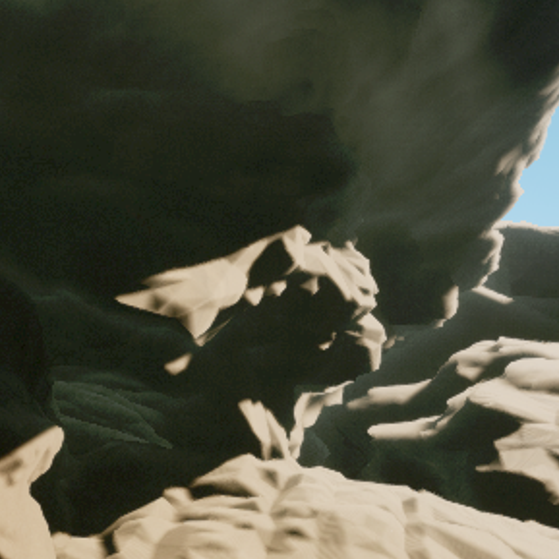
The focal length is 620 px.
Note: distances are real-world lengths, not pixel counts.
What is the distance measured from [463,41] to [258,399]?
1642cm

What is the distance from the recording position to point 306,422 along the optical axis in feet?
71.9

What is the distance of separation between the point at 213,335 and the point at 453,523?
6634 mm

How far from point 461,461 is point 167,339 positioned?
40.4 ft

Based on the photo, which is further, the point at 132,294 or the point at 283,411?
the point at 283,411

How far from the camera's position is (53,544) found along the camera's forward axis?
12.1 meters

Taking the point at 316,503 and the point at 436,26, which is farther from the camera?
the point at 436,26

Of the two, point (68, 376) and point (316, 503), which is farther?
point (68, 376)

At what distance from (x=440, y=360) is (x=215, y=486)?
1265 inches

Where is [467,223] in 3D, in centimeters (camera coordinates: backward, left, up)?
(-3204, -976, 299)

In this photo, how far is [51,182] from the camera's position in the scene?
1383 cm

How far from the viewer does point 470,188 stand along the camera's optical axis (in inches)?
1174

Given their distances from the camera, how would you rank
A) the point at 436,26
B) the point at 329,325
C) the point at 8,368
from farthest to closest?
the point at 436,26, the point at 329,325, the point at 8,368

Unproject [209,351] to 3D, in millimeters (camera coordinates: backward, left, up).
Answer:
(-15404, 1713, -1724)

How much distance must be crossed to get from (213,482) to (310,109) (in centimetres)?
1144

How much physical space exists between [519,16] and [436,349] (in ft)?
82.4

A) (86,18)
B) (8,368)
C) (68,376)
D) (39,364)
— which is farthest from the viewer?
(86,18)

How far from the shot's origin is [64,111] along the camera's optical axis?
54.2 ft

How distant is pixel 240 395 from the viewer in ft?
52.1

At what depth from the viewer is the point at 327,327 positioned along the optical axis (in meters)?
18.0

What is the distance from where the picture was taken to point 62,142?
15196 mm

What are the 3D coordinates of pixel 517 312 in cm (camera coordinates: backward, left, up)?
(-4112, -1572, -207)

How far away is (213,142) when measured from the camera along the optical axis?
15.9m
